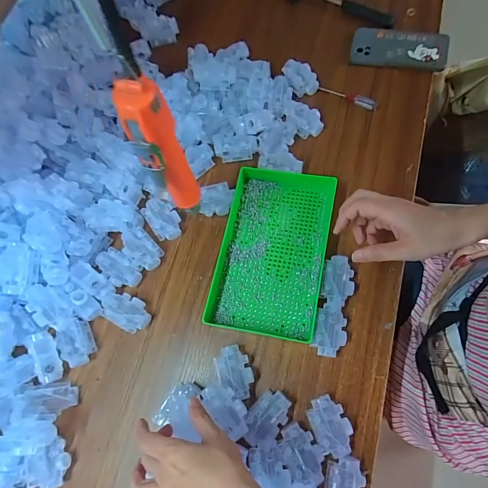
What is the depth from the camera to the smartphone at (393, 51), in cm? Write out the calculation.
Edges: (351, 45), (448, 53)
Real size parallel to the image plane ≈ 17.0 cm
Size in the image = sqrt((448 - 351)^2 + (53 - 45)^2) = 97 px
Focal length ≈ 330 px
Depth = focal length * real size / size in the image = 330 * 17.0 / 97 = 57.8 cm
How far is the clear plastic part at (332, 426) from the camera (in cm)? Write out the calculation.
Edges: (316, 398), (346, 457)
Real size parallel to the image plane ≈ 8.2 cm
Size in the image = sqrt((346 - 316)^2 + (457 - 398)^2) = 66 px
Depth = focal length * real size / size in the image = 330 * 8.2 / 66 = 41.0 cm
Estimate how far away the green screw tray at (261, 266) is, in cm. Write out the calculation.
Edges: (286, 171), (256, 334)
Real size parallel to the image plane ≈ 24.3 cm
Size in the image = sqrt((286 - 256)^2 + (334 - 171)^2) = 166 px
Depth = focal length * real size / size in the image = 330 * 24.3 / 166 = 48.3 cm
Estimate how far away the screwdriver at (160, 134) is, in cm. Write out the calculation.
Edges: (127, 79), (188, 210)
Real size parallel to the image plane ≈ 14.0 cm
Size in the image = sqrt((188 - 127)^2 + (210 - 79)^2) = 145 px
Depth = focal length * real size / size in the image = 330 * 14.0 / 145 = 31.9 cm
